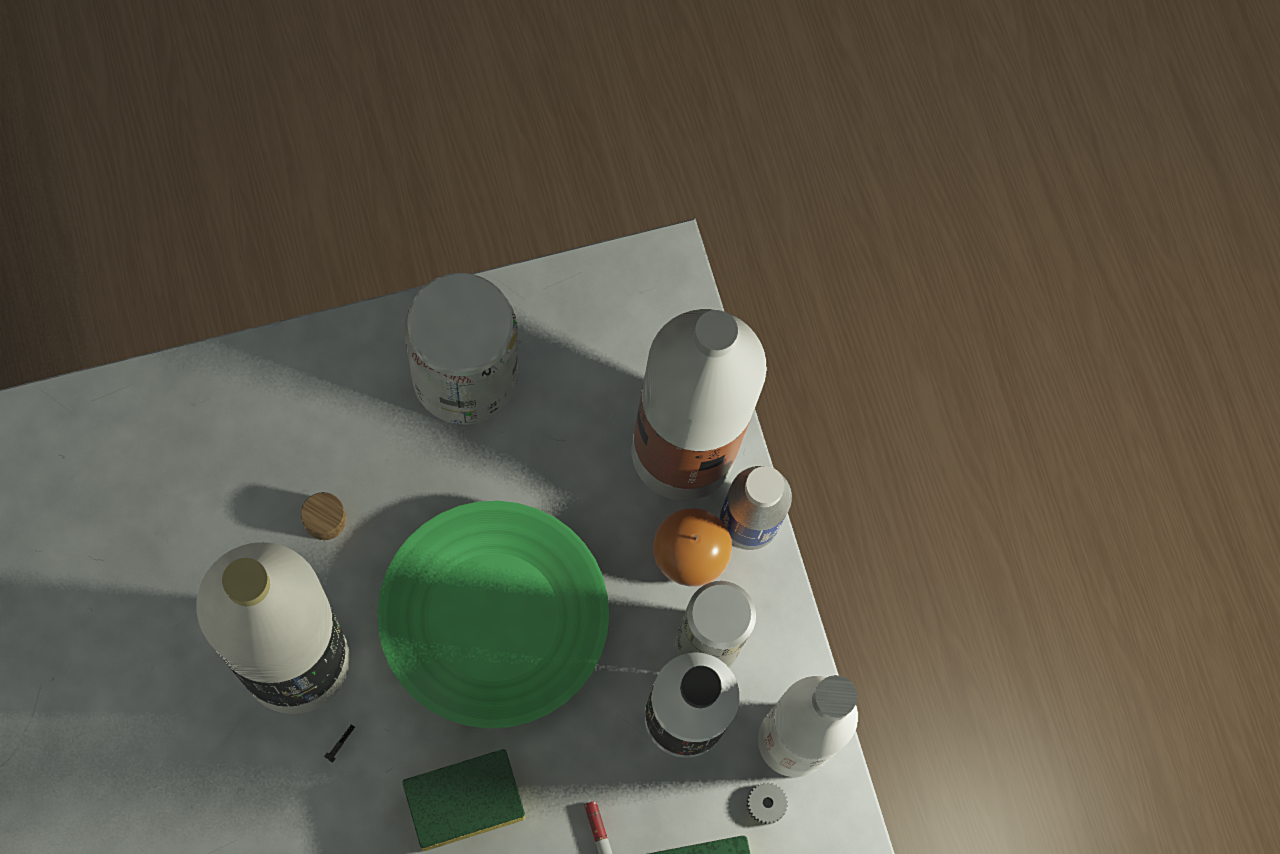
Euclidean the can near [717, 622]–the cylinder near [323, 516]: 0.35 m
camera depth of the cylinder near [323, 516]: 1.65 m
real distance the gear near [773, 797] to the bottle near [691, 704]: 0.17 m
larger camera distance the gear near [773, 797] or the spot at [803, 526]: The spot at [803, 526]
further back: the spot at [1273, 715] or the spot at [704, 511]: The spot at [1273, 715]
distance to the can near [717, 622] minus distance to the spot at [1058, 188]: -0.96 m
